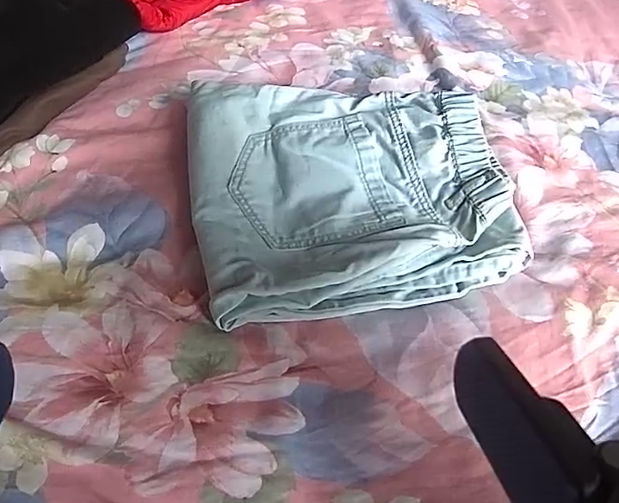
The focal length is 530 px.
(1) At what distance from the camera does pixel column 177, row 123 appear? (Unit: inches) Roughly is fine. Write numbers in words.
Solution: Seventeen inches.
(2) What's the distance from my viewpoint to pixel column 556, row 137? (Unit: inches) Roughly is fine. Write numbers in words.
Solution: Eighteen inches.
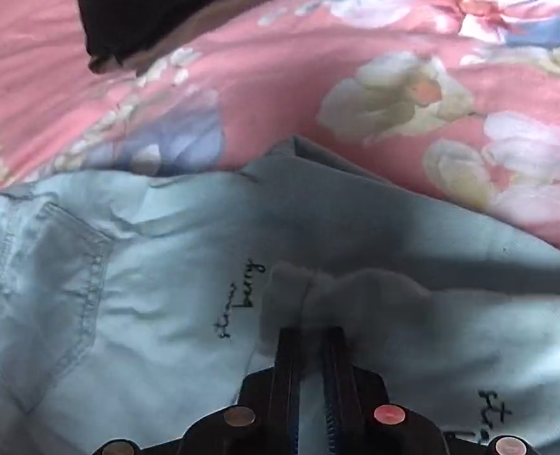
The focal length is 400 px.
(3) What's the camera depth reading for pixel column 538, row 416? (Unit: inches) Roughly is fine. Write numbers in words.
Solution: Three inches.
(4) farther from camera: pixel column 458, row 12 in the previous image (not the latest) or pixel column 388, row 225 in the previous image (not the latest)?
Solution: Pixel column 458, row 12 in the previous image (not the latest).
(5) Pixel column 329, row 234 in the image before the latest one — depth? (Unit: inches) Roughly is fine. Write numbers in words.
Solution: Fourteen inches.
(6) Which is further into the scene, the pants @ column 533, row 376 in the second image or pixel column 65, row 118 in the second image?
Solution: Pixel column 65, row 118 in the second image.
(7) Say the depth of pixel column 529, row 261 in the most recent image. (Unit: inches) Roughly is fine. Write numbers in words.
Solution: Four inches.
